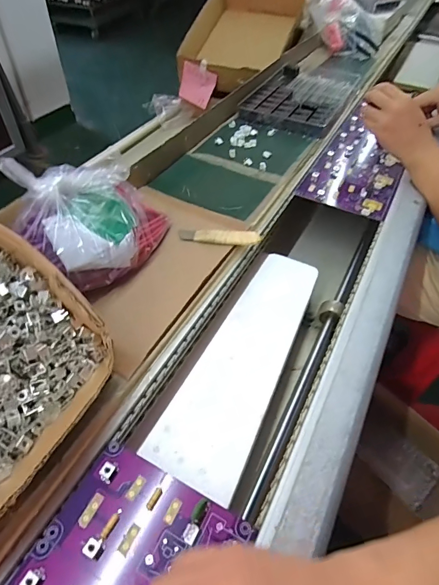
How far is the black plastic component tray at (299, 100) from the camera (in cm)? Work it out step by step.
Edges: (239, 115), (360, 76)
True size ~ 28.3 cm
Size in pixels = sqrt((360 - 239)**2 + (115 - 76)**2) = 127 px
Focal length ~ 380 px
Depth = focal length * true size / size in pixels = 380 * 28.3 / 127 = 84.7 cm
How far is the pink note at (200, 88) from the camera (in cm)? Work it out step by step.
Edges: (202, 63), (186, 101)
True size ~ 10.4 cm
Size in pixels = sqrt((202 - 186)**2 + (101 - 63)**2) = 41 px
Depth = focal length * true size / size in pixels = 380 * 10.4 / 41 = 96.4 cm
